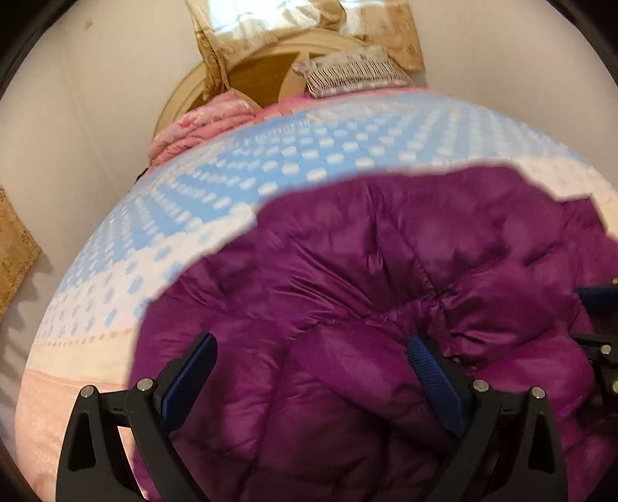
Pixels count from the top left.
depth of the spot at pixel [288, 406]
approx. 10.1 centimetres

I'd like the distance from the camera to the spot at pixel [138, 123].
approx. 105.2 centimetres

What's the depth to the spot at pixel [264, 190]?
approx. 30.1 centimetres

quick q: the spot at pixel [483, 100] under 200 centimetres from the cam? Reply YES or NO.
YES

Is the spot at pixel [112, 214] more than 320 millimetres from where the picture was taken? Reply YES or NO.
YES

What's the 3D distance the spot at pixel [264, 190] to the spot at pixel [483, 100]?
approx. 179.0 centimetres

